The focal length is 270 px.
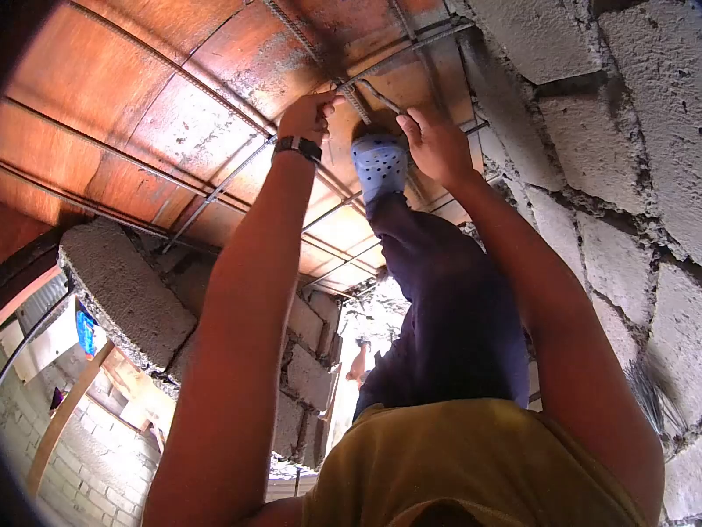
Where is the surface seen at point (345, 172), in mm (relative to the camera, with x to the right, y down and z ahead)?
(-16, -224, 647)

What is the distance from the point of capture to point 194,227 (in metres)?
0.620

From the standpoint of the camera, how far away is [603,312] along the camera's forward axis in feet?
1.311

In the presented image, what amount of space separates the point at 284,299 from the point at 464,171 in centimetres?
29.6

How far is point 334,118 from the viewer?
0.502m

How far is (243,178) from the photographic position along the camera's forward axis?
1.817ft

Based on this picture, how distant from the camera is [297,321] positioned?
93.0cm

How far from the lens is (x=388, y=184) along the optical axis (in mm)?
605

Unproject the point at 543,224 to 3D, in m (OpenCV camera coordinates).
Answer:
(0.490, -0.105, 0.559)

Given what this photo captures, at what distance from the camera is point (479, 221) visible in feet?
1.063

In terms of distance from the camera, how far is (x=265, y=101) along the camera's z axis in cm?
41.1

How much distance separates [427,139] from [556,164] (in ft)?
0.824

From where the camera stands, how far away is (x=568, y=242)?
460mm

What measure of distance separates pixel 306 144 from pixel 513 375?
1.320ft

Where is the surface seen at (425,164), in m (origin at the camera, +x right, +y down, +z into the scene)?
(0.106, -0.147, 0.368)
